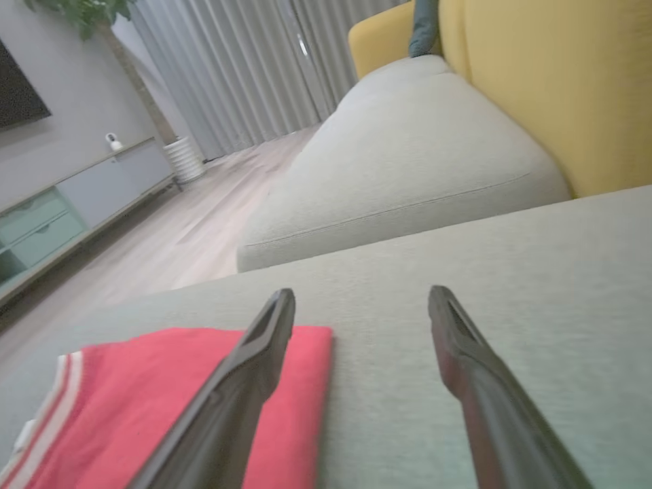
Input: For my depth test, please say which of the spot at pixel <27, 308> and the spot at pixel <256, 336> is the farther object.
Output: the spot at pixel <27, 308>
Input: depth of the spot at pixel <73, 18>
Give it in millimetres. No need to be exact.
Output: 2787 millimeters
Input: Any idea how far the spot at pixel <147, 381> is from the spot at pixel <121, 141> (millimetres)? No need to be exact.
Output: 3392 millimeters
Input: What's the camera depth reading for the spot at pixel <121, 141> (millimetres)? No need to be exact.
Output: 3041 millimeters
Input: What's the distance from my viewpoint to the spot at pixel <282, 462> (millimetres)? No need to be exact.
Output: 152 millimeters
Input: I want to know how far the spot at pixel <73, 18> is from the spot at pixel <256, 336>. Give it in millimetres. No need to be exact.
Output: 3750 millimeters
